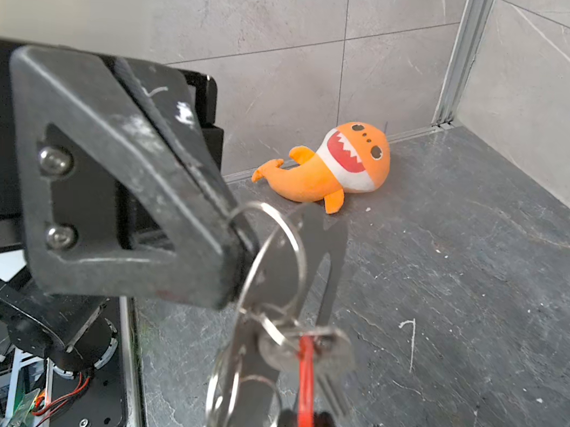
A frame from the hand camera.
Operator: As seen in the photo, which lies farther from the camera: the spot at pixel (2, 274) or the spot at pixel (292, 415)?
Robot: the spot at pixel (2, 274)
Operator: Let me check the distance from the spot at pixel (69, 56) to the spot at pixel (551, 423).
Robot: around 505 millimeters
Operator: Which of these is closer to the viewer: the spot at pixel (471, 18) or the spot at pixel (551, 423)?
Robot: the spot at pixel (551, 423)
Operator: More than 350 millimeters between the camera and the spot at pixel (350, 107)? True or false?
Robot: true
